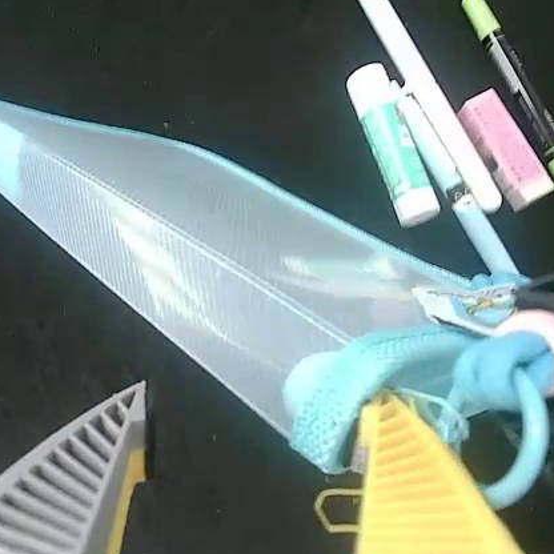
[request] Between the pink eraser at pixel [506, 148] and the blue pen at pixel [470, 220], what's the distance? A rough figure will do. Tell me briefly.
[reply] 3 centimetres
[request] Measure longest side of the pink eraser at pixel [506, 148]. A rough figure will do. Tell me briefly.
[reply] About 5 centimetres.
